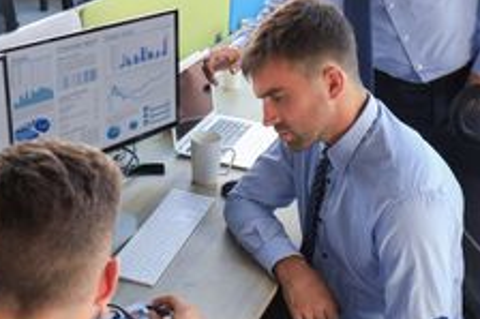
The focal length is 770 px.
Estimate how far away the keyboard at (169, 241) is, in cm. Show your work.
Endpoints: (193, 192), (128, 281)
Actual size: about 25.9 cm
Apparent size = sqrt((193 - 128)^2 + (281 - 192)^2) = 110 px
Distance from the camera = focal length * actual size / apparent size = 770 * 25.9 / 110 = 181.3 cm
